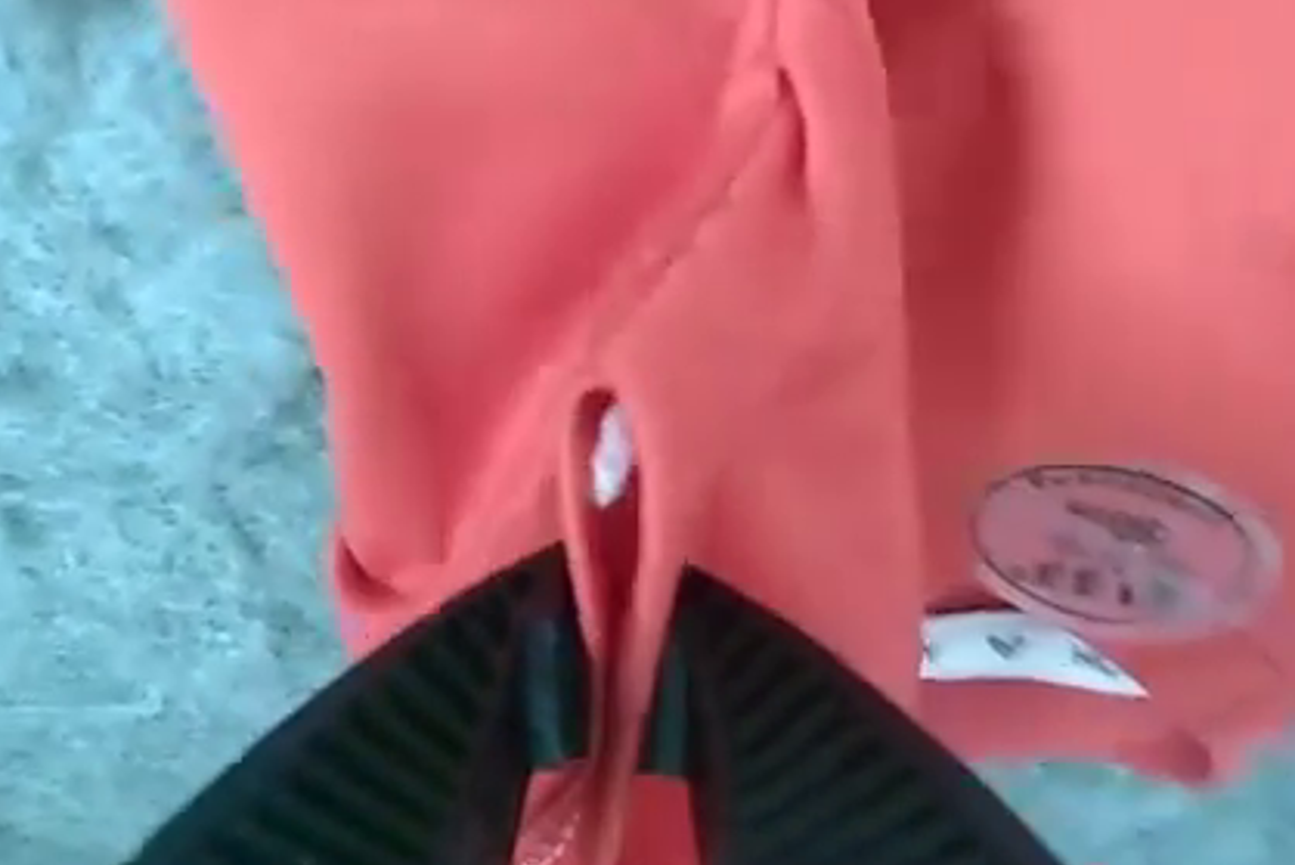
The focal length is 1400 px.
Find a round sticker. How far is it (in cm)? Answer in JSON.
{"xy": [1123, 541], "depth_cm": 18.0}
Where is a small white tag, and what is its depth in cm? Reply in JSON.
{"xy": [1014, 655], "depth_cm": 18.9}
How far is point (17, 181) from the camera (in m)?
0.180
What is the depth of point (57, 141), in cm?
17.8
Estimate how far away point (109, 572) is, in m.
0.207
